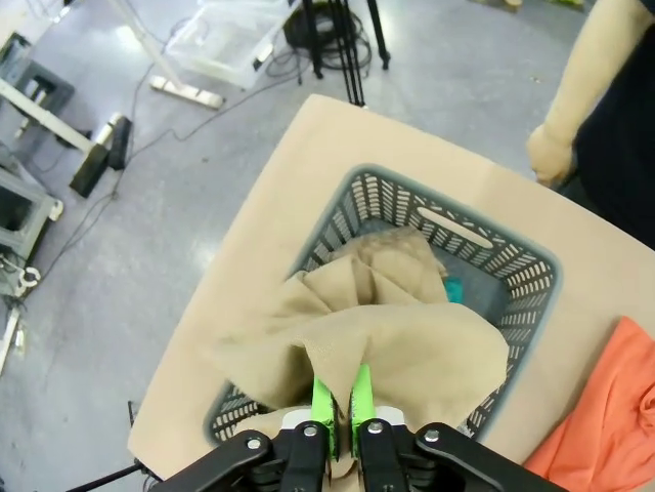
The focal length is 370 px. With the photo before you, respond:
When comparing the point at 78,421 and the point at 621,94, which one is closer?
the point at 621,94

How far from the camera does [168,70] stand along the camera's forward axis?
1415 mm

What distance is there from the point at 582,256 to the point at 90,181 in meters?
1.94

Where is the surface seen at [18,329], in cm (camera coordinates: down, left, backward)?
(37.5, 175.4, -151.1)

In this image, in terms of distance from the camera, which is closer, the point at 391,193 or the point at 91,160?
the point at 391,193

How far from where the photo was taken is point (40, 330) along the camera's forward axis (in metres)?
1.49

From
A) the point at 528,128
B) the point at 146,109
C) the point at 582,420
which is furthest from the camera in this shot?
the point at 146,109

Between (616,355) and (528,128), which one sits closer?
(616,355)

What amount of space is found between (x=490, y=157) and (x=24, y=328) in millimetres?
2447

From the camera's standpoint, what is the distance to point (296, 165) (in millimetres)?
481

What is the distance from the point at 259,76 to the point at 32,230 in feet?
4.55

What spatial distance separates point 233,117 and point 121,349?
1.13m

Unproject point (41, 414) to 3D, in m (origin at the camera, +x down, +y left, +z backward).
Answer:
(0.809, 1.550, -1.410)

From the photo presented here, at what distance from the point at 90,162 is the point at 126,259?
56.5 centimetres

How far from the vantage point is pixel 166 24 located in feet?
5.76

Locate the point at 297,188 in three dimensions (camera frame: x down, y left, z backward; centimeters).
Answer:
(-9.7, 4.6, -47.5)

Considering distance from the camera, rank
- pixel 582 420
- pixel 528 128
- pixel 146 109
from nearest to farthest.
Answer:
pixel 582 420 → pixel 528 128 → pixel 146 109

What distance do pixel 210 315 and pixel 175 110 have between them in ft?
4.96

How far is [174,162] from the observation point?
152.6 centimetres

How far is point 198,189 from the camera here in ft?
4.86

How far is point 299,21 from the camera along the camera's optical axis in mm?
1511

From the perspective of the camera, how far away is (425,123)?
1362 millimetres

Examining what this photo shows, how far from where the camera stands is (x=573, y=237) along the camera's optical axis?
407 mm
